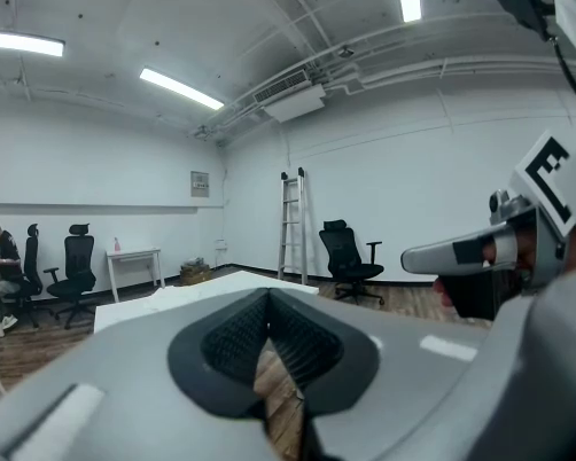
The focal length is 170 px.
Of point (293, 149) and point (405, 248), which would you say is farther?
point (293, 149)

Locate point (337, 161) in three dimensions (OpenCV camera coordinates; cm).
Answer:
(72.2, -96.1, 230.4)

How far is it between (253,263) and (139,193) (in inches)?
90.23

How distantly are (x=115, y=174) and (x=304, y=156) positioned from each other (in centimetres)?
288.1

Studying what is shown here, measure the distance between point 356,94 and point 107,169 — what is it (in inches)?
147.84

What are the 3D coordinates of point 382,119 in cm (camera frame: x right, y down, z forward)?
(130.2, -141.3, 191.2)

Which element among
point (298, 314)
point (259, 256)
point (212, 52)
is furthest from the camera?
point (259, 256)

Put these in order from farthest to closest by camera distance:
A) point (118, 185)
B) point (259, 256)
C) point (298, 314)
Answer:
point (259, 256)
point (118, 185)
point (298, 314)

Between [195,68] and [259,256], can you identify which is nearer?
[195,68]

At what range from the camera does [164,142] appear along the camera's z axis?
2.267 meters

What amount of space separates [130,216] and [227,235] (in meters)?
1.883

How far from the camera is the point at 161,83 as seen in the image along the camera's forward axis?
3.697 ft

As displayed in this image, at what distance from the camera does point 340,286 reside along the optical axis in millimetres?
2354

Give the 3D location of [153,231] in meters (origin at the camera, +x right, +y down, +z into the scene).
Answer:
(-2.130, 0.063, 2.290)

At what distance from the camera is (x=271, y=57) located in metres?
1.604

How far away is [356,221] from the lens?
2283 millimetres

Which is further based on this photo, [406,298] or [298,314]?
[406,298]

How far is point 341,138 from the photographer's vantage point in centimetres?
223.2

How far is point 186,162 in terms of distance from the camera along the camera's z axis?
2.673 metres

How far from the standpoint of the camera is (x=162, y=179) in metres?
2.320

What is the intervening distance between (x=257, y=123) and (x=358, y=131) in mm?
1811

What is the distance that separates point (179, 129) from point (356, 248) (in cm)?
350.9

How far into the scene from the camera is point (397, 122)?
1824 millimetres
